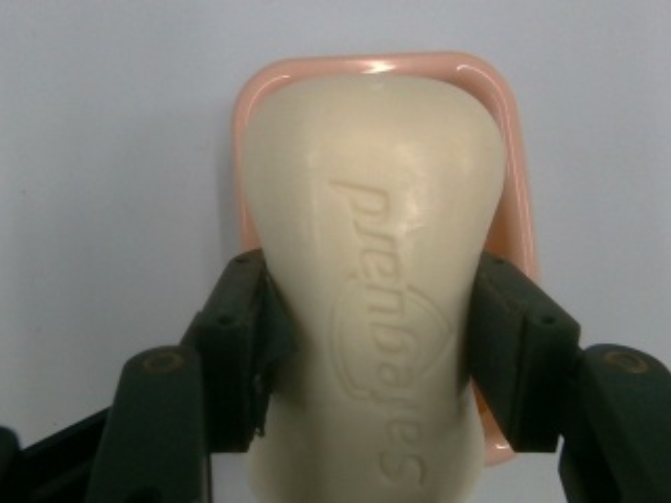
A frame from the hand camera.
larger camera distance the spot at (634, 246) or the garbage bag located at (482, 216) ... Not visible
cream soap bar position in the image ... (372, 242)
